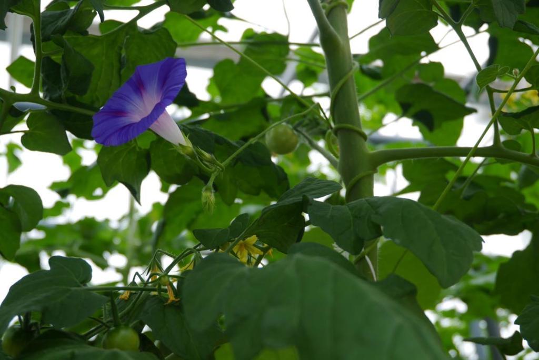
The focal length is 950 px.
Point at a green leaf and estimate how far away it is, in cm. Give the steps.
Location: (404, 230)
Opposite edges: (310, 206), (478, 250)
Span in the image = √((478 - 310)² + (250 - 206)²) = 174 px
True span ≈ 9.8 cm
Depth = focal length · true span / span in the image = 950 · 9.8 / 174 = 53.5 cm
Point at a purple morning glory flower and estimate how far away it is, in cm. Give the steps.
Location: (142, 105)
Opposite edges: (99, 142), (184, 67)
Span in the image = √((184 - 99)² + (142 - 67)²) = 113 px
True span ≈ 7.3 cm
Depth = focal length · true span / span in the image = 950 · 7.3 / 113 = 61.4 cm
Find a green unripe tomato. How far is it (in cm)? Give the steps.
Location: (121, 339)
Opposite edges: (103, 338), (139, 339)
Span in the image = √((139 - 103)² + (339 - 338)²) = 36 px
True span ≈ 2.1 cm
Depth = focal length · true span / span in the image = 950 · 2.1 / 36 = 55.4 cm
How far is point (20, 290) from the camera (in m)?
0.55
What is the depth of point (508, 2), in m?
0.61
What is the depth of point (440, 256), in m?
0.51
